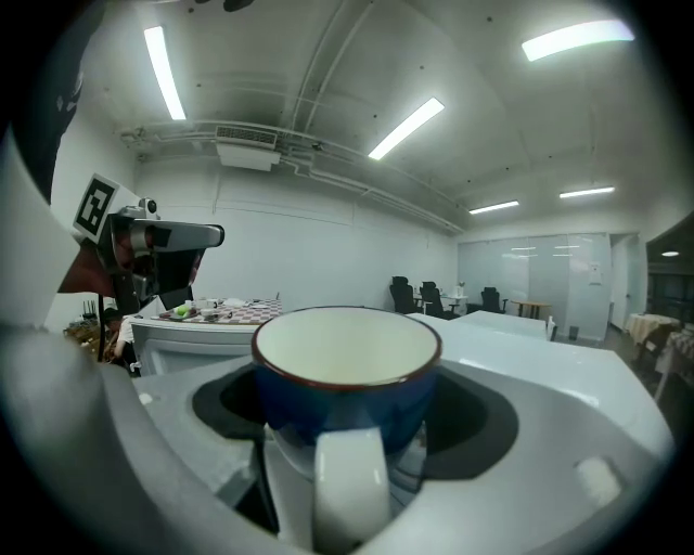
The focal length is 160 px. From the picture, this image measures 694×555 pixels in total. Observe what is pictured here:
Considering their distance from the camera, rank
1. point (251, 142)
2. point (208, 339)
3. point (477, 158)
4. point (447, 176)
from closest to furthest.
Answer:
point (208, 339)
point (251, 142)
point (477, 158)
point (447, 176)

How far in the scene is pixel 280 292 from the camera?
2903 mm

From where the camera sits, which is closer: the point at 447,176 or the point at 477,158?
the point at 477,158

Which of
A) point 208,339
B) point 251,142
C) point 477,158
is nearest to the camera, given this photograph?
point 208,339

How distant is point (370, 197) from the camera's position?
3296mm

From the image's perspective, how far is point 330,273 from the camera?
3.299 metres

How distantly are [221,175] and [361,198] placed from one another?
114.56 inches

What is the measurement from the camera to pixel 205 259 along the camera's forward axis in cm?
231.7

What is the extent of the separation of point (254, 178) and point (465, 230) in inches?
240.84

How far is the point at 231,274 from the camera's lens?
252.8 centimetres

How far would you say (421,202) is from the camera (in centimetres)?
424.0

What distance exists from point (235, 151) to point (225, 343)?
3003mm

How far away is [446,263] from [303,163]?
16.302ft

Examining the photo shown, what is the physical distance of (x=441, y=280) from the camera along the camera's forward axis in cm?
482.2

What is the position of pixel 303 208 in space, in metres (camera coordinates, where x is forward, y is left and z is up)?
(2.994, 0.861, 1.305)

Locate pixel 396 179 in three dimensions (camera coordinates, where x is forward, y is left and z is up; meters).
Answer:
(3.801, -1.264, 2.501)

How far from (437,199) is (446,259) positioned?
6.374 ft

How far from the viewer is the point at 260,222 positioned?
8.816ft

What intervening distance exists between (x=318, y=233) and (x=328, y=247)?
340 mm

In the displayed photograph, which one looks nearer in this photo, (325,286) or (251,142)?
(251,142)

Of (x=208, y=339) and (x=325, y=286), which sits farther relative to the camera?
(x=325, y=286)

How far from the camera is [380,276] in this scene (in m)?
3.820

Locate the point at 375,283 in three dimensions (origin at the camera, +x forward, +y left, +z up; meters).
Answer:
(3.771, -0.657, -0.178)
